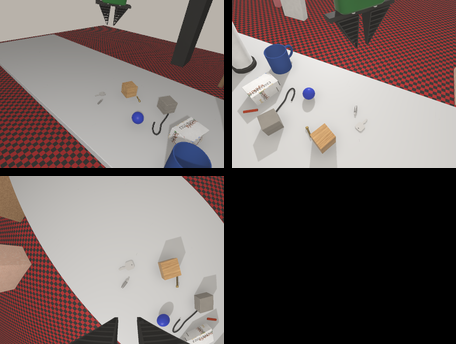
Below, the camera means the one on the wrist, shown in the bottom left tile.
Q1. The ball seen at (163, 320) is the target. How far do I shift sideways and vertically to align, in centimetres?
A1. Right: 11.0 centimeters, down: 17.2 centimeters

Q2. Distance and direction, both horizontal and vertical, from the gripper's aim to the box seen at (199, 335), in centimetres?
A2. Right: 24.1 centimeters, down: 23.4 centimeters

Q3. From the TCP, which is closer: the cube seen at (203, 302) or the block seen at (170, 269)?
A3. The block

